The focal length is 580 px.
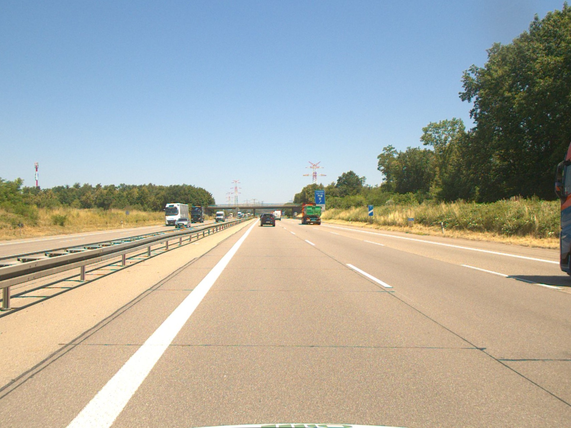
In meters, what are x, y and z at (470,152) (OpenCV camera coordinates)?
(21.69, -6.94, 67.99)

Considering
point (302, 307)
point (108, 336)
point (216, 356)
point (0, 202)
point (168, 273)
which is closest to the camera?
point (216, 356)

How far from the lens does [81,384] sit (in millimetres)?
5220

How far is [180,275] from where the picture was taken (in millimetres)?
14498

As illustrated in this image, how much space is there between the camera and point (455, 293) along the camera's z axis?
451 inches

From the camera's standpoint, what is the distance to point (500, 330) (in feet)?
25.3

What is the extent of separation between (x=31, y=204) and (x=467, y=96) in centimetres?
5308

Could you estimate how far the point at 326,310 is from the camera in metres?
9.39

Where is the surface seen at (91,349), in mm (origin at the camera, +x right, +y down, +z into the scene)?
(-2210, 1466, 6526)

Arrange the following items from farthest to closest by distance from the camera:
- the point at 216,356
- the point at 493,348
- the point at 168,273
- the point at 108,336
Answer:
1. the point at 168,273
2. the point at 108,336
3. the point at 493,348
4. the point at 216,356

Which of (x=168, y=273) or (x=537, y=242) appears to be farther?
(x=537, y=242)

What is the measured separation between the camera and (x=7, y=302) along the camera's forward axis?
32.8 feet

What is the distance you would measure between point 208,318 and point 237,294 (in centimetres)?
251

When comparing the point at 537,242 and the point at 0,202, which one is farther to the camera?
the point at 0,202

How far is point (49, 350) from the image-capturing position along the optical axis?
643 cm

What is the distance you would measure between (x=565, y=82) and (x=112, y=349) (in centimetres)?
4856

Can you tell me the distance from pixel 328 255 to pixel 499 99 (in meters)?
48.8

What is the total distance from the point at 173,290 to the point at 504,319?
6.22 m

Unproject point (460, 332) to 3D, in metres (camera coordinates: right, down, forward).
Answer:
(2.31, 1.50, 7.67)

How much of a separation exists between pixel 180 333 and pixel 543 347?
4.43m

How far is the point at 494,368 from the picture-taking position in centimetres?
583

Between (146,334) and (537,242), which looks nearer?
(146,334)

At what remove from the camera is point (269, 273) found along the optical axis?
49.8ft
